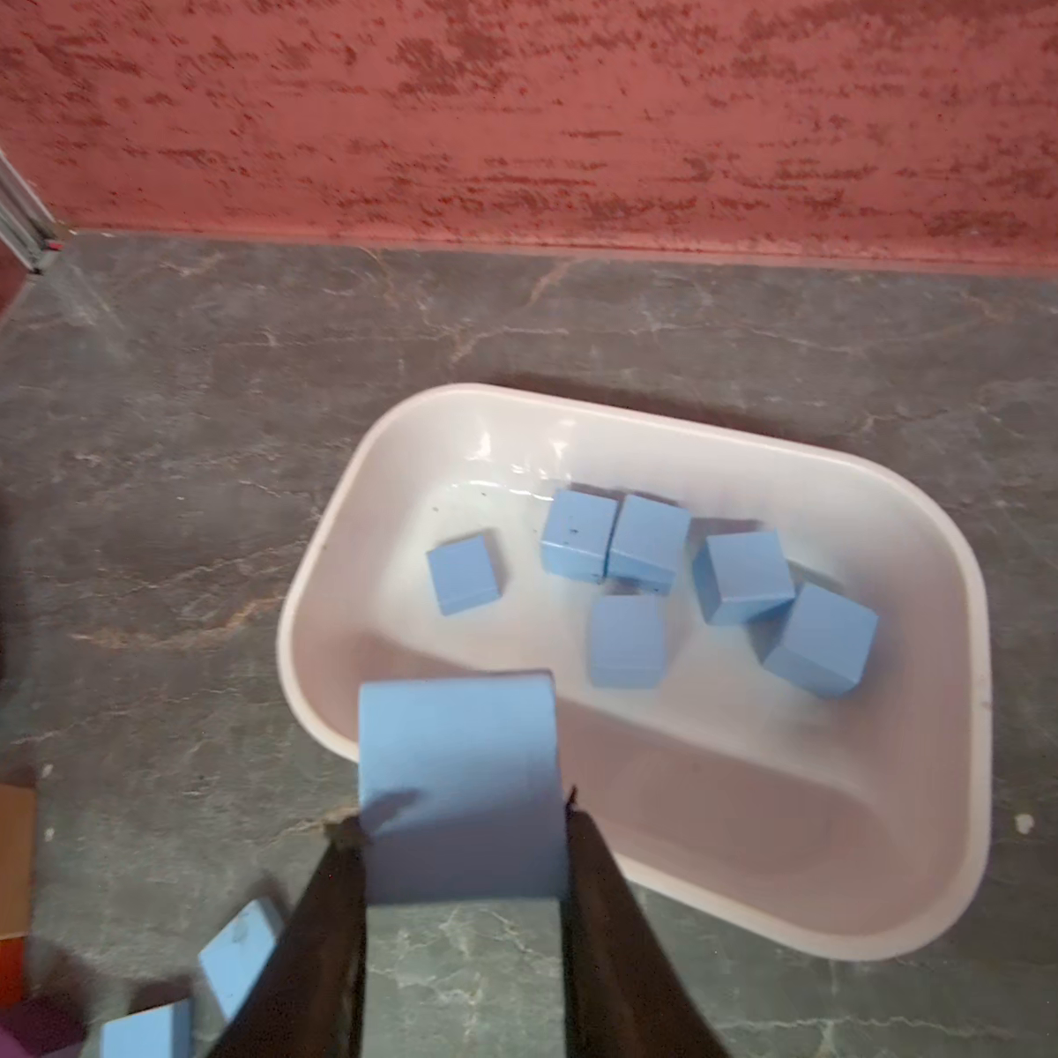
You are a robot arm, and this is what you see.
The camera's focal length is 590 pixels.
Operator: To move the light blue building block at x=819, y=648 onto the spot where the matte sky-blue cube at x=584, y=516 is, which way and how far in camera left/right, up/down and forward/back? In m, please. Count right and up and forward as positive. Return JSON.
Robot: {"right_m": -0.084, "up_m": 0.049, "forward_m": 0.043}
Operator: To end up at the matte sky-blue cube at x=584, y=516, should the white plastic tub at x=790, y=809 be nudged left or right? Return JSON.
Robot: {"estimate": "left"}
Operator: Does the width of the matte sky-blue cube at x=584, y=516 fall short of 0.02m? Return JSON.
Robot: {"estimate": false}
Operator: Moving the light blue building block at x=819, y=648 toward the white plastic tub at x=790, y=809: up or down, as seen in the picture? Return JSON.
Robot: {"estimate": "down"}
